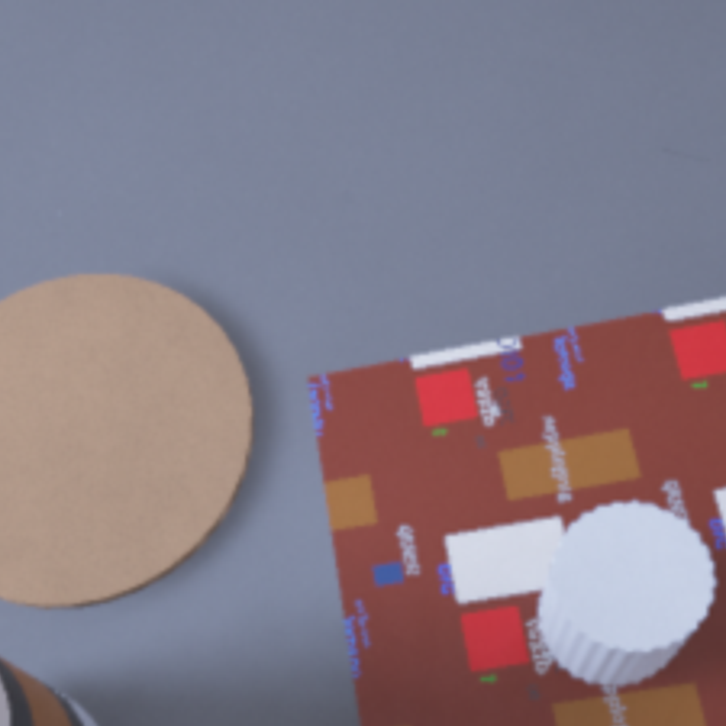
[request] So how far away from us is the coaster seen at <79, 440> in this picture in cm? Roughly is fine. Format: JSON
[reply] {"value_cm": 29}
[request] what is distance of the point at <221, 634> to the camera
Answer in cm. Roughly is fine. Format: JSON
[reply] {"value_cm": 26}
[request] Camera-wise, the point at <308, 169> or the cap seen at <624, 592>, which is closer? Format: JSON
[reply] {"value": "cap seen at <624, 592>"}
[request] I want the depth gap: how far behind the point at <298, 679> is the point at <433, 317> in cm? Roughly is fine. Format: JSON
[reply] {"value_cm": 5}
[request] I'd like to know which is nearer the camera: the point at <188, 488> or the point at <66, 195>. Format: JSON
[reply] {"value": "point at <188, 488>"}
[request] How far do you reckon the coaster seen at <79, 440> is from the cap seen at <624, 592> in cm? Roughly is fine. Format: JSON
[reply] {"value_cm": 15}
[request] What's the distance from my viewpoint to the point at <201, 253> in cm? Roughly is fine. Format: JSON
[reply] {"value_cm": 32}
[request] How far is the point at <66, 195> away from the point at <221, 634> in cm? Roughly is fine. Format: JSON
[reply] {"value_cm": 15}
